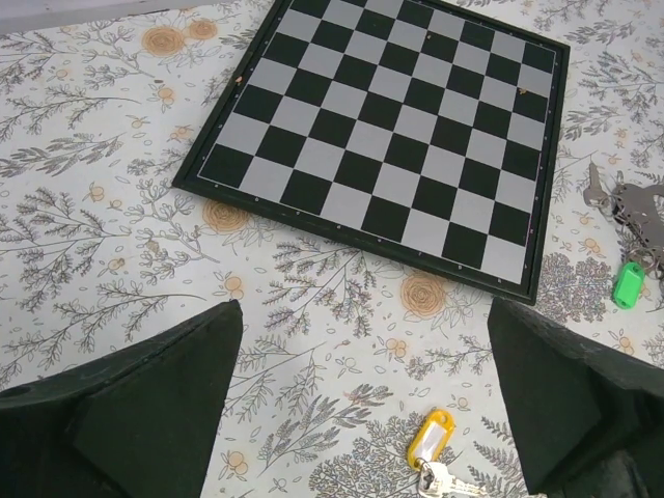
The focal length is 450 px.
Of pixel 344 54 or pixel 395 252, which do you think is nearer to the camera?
pixel 395 252

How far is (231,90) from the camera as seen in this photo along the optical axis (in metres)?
0.415

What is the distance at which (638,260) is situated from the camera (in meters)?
0.402

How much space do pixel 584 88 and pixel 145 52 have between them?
47.0 cm

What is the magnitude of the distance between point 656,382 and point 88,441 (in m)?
0.095

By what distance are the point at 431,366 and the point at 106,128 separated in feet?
1.154

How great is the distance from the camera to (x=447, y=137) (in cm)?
41.5

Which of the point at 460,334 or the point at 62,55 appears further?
the point at 62,55

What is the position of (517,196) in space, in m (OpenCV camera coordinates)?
(0.170, -0.048, 0.396)

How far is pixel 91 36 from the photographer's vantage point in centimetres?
45.4

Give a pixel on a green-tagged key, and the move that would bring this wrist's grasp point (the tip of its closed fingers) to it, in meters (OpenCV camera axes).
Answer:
(630, 283), offset (0.266, 0.012, 0.239)

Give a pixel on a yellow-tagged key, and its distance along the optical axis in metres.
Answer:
(431, 436), 0.327 metres

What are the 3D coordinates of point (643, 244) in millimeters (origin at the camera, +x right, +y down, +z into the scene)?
(306, -5, 410)

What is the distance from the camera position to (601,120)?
468mm

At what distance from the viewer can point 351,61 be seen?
1.447 feet

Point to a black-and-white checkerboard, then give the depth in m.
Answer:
(384, 125), 0.414 m

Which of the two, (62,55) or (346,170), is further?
(62,55)

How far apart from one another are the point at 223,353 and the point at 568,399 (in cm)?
9.3

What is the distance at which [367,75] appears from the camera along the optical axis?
43.6cm

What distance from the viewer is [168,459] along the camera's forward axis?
0.099 metres
